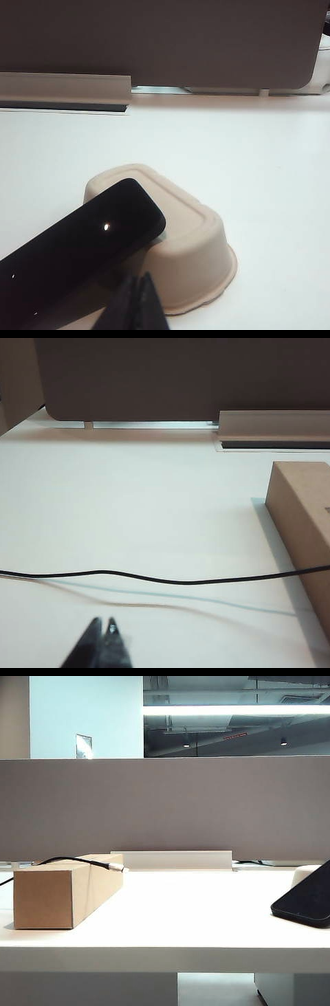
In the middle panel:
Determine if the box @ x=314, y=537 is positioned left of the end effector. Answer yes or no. No.
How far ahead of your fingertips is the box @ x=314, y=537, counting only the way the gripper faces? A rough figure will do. 17 cm.
